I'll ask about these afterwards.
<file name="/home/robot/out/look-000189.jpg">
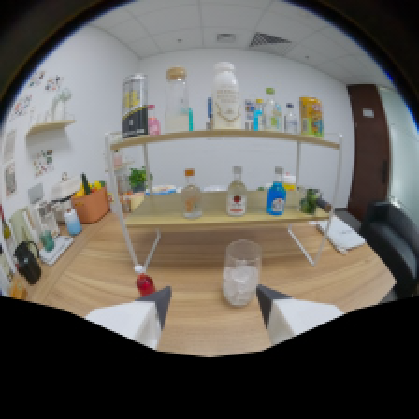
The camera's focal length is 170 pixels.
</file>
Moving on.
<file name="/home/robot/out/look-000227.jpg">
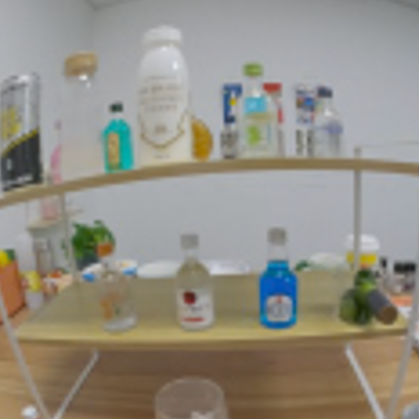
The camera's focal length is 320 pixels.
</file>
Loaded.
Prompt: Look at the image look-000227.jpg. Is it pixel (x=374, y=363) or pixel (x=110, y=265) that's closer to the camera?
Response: Pixel (x=110, y=265) is in front.

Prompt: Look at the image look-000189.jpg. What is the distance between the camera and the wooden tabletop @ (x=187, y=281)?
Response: Close to 15 inches.

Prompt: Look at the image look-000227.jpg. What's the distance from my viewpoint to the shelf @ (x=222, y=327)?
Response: That's 12 inches.

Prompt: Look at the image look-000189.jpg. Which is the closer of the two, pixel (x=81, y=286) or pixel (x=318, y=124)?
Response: It looks like pixel (x=318, y=124) is nearer.

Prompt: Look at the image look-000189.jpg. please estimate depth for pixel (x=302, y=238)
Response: About 20 inches.

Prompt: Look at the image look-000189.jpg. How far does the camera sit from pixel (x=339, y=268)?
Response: 13 inches or so.

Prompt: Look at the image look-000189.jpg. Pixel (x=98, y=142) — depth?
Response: Looks like 42 inches.

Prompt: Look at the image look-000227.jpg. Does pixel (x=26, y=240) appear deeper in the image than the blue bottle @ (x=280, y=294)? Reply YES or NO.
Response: YES.

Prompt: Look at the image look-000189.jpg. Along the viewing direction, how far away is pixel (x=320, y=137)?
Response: The depth is 10 inches.

